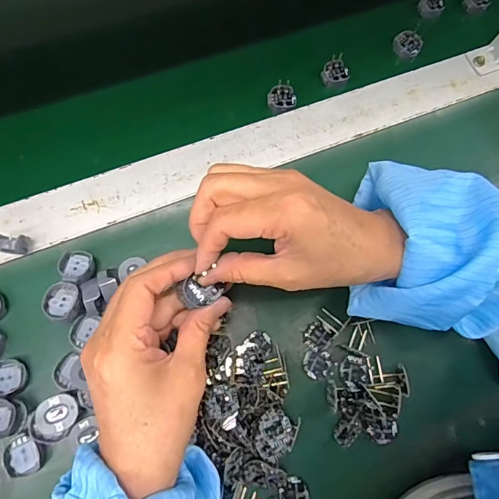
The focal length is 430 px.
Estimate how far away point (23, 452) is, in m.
0.31
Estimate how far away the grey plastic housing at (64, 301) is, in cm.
34.2
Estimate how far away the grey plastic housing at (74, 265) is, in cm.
35.4
